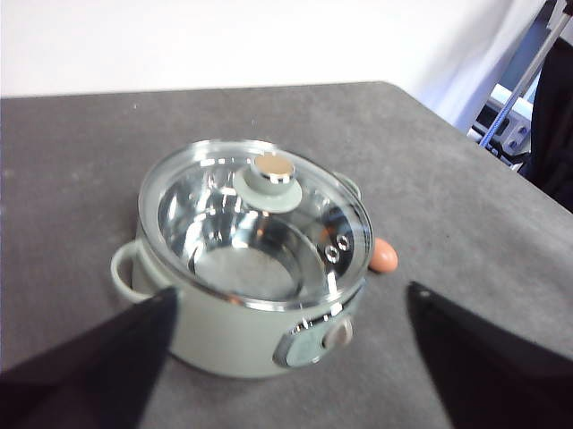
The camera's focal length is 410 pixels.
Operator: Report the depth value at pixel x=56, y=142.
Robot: 61.6cm
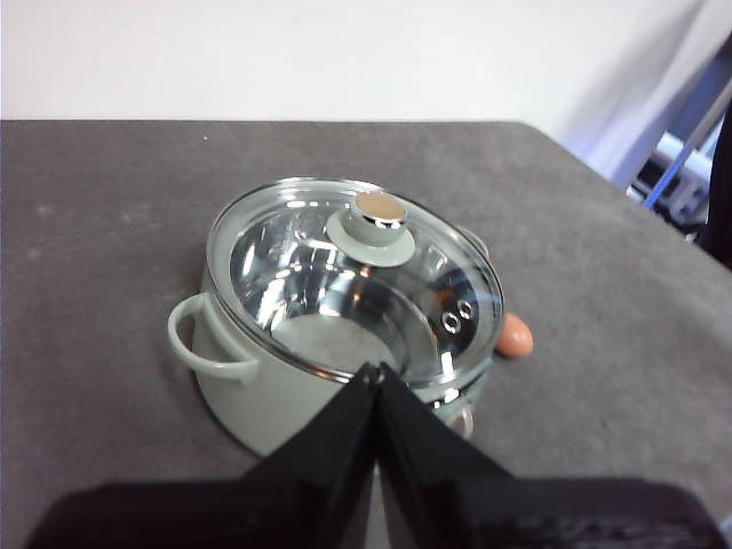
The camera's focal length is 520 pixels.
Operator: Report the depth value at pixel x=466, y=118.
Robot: 108.2cm
